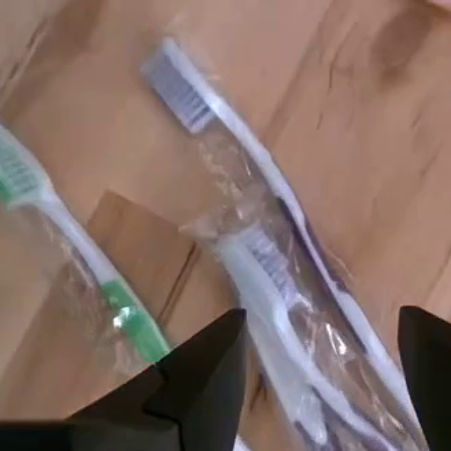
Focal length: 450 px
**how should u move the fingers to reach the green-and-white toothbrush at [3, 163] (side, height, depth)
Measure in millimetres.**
Relative to the jaws and in their own frame, the green-and-white toothbrush at [3, 163] is 105mm left, 30mm up and 52mm forward.

